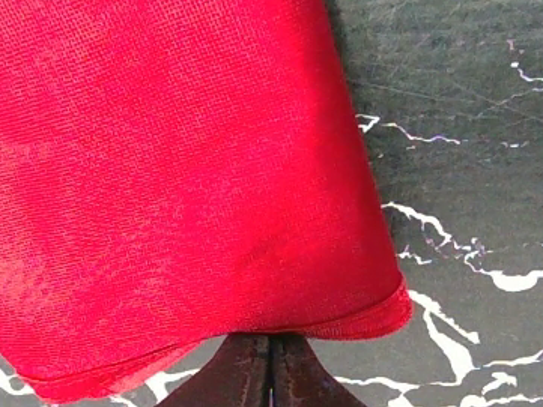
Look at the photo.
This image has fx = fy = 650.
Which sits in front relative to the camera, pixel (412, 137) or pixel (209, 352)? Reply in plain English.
Closer: pixel (412, 137)
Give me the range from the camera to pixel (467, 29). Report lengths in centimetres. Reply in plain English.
About 11.7 centimeters.
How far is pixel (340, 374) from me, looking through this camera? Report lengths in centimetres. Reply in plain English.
Approximately 15.4 centimeters.
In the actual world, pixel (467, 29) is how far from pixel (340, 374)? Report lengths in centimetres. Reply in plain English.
It comes to 8.3 centimeters.
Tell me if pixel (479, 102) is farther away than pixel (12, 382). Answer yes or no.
no
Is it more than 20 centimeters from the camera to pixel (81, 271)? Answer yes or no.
no
